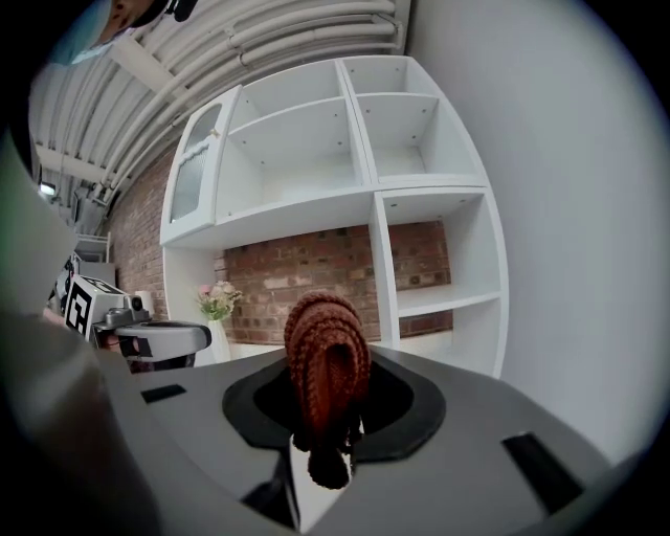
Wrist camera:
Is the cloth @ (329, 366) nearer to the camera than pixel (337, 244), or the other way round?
the cloth @ (329, 366)
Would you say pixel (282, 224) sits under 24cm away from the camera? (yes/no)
no
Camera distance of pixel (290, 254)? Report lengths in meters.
about 0.650m
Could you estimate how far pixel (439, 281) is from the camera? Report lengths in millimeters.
about 579mm
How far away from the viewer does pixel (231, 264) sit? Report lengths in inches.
about 27.0in
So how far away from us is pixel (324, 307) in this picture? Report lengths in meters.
about 0.072m
